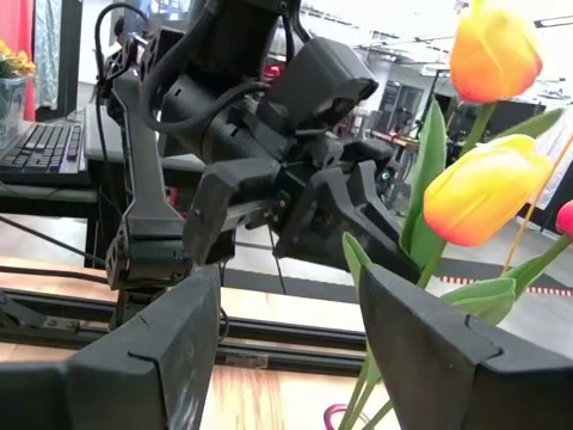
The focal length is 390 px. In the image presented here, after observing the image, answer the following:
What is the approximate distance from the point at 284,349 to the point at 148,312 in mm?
451

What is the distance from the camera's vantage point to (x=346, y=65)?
223 mm

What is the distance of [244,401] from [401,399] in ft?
1.243

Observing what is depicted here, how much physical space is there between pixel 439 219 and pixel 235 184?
92 millimetres

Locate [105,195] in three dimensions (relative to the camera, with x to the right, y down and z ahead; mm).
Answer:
(-342, -37, 701)

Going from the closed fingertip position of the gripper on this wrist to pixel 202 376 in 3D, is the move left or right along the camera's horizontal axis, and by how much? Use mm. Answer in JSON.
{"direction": "left", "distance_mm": 19}

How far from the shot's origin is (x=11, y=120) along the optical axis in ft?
2.626

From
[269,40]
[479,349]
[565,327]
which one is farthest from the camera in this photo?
[565,327]

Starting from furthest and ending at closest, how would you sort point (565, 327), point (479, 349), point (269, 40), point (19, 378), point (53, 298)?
point (565, 327) > point (53, 298) > point (269, 40) > point (479, 349) > point (19, 378)

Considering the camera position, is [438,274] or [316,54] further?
[438,274]

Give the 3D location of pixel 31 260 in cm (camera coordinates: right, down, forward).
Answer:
(-38.0, 6.8, 54.2)

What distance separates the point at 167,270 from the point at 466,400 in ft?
1.218

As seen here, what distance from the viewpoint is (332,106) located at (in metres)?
0.231

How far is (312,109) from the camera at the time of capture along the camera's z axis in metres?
0.230

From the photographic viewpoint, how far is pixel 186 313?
71 millimetres

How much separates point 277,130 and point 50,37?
4.896 meters

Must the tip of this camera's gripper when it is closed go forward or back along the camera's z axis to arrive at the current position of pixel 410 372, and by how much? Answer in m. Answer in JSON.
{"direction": "back", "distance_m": 0.030}

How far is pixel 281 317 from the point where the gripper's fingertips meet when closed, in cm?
49.1

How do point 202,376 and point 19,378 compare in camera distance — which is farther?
point 202,376

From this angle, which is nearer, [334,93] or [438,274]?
[334,93]

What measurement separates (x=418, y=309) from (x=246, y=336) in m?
0.455

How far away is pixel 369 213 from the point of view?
0.225m

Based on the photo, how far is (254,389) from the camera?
437mm

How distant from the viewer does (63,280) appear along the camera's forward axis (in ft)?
1.698

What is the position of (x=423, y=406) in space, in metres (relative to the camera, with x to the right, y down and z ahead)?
(0.026, 0.037, 0.075)

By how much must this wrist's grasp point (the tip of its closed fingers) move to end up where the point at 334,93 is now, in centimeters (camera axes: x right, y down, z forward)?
(2.6, -8.8, 11.2)

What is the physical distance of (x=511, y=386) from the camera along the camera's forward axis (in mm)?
54
